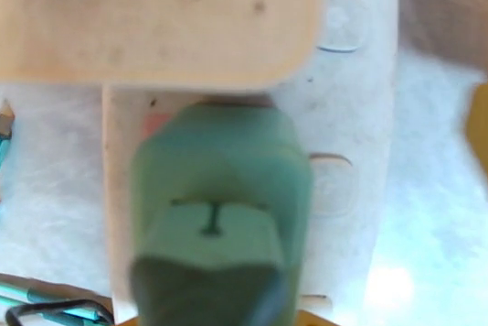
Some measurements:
Someone says the green plug at (x=217, y=193) is nearer to the camera than the white power strip at (x=358, y=65). Are they right? yes
If this image were shown on a transparent display and viewed from its back, is the green plug at (x=217, y=193) to the right or left of the white power strip at (x=358, y=65)? right
If someone denied that the white power strip at (x=358, y=65) is farther from the camera than the green plug at (x=217, y=193), would they be right or wrong? wrong
Suppose a haze effect is added that grows stronger toward the bottom of the picture; which of the white power strip at (x=358, y=65) or the green plug at (x=217, y=193) looks hazier? the green plug
If the white power strip at (x=358, y=65) had been mistakenly moved to exactly where the green plug at (x=217, y=193) is, which way would it need to go back in the image, left or right? right
